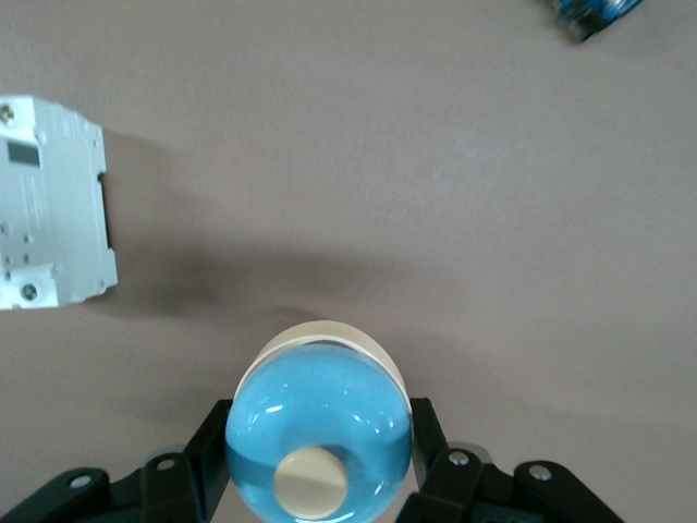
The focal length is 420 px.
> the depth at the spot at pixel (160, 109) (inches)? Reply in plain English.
The spot at pixel (160, 109) sits 7.4in from the camera.
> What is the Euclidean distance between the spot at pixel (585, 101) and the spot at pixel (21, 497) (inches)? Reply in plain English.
A string stretched from the spot at pixel (585, 101) to the spot at pixel (21, 497) would measure 13.0in.
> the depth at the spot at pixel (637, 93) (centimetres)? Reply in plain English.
Looking through the camera, the spot at pixel (637, 93) is about 18.7cm away.
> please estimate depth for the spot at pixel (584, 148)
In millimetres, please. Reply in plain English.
The camera is separated from the spot at pixel (584, 148) by 190mm.
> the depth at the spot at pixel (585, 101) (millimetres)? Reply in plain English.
Along the camera's viewing axis, the spot at pixel (585, 101) is 188mm out.
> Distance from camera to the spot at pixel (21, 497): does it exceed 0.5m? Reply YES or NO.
NO
